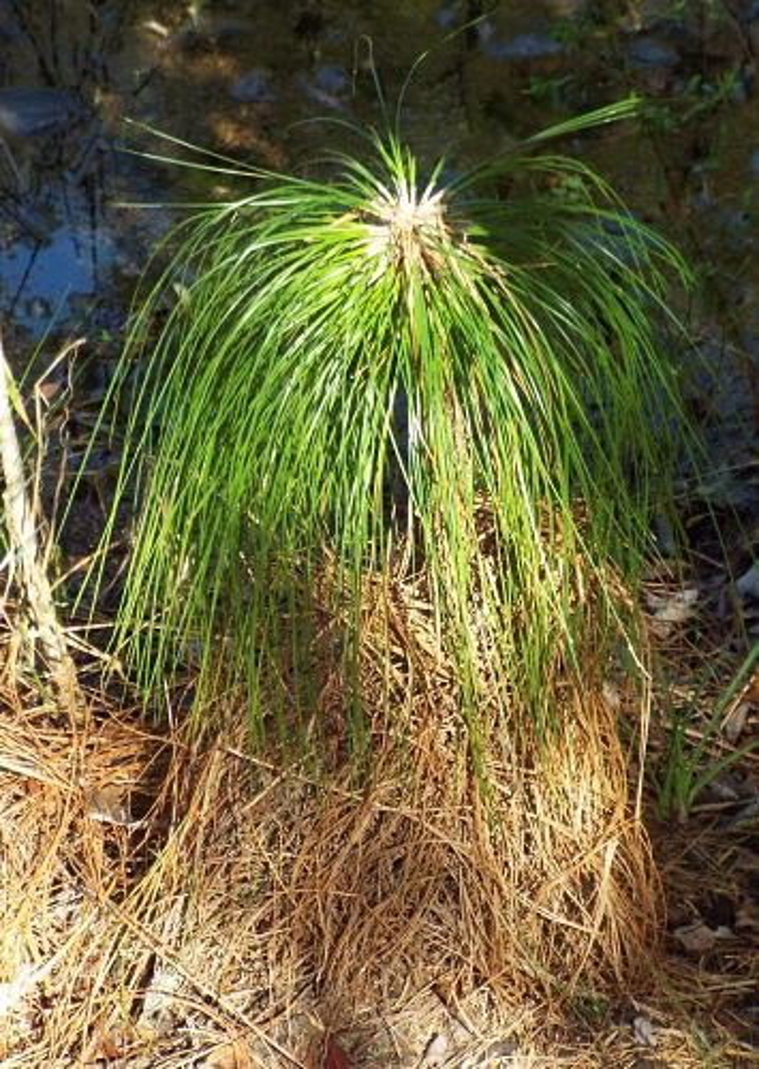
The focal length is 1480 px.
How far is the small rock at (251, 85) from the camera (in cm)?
569.9
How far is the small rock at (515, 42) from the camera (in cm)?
566.4
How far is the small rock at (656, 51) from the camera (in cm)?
543.8
